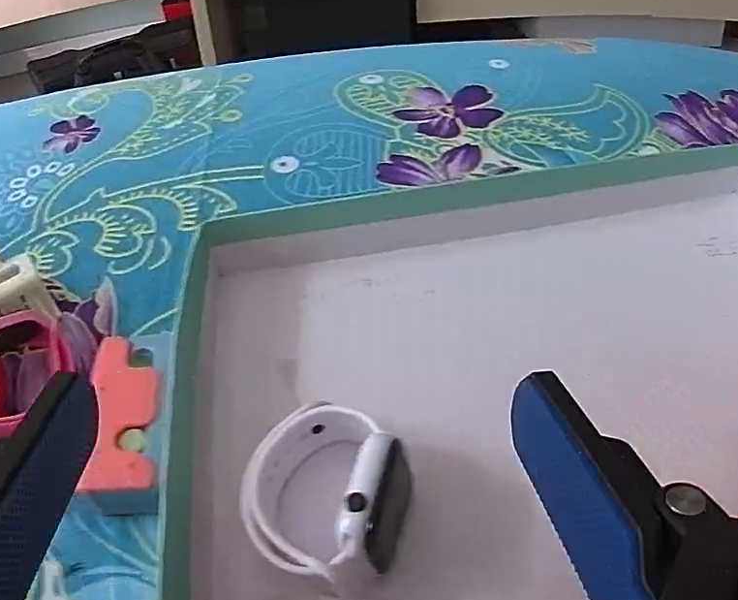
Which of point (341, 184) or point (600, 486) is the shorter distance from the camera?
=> point (600, 486)
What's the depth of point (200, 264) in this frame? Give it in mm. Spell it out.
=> two hundred forty-one millimetres
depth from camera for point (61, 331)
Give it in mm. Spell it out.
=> two hundred forty-five millimetres
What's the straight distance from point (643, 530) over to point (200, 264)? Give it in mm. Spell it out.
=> two hundred five millimetres
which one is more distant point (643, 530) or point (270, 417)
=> point (270, 417)
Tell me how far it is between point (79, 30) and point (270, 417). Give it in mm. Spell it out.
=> one thousand six hundred twenty-three millimetres
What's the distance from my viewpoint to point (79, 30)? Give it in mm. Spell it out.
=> one thousand four hundred one millimetres
